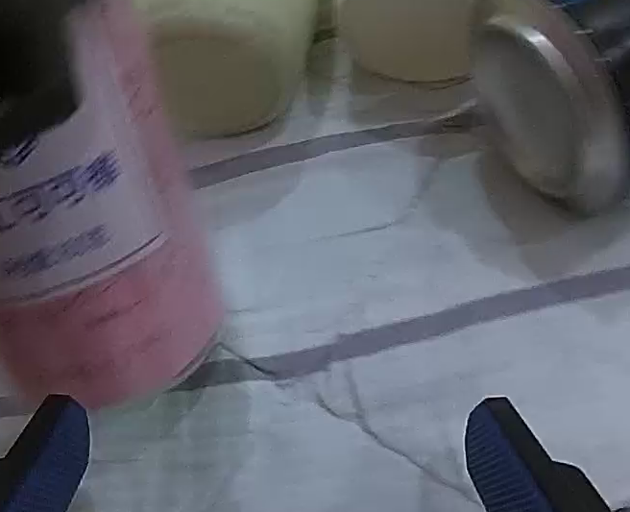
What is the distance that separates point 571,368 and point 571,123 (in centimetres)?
5.9

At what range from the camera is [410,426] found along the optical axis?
137 millimetres

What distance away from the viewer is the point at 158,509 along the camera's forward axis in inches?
5.45

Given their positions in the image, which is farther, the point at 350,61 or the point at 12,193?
the point at 350,61

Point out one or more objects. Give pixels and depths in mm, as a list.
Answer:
- striped round table (574,363): 136 mm

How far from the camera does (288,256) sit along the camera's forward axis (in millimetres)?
169

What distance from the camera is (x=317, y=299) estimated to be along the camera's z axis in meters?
0.161

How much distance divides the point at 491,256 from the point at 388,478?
65mm

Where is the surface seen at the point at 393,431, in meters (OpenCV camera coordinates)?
(0.019, 0.042, 0.138)

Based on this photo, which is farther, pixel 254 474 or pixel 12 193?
pixel 254 474

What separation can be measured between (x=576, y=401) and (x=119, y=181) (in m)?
0.114

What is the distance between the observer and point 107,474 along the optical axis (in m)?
0.146

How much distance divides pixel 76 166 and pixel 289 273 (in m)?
0.079

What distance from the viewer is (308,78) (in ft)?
0.669

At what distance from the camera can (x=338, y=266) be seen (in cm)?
16.4

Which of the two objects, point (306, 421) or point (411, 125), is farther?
point (411, 125)

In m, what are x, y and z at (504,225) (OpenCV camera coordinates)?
(0.053, -0.008, 0.160)

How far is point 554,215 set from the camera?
15.8 centimetres
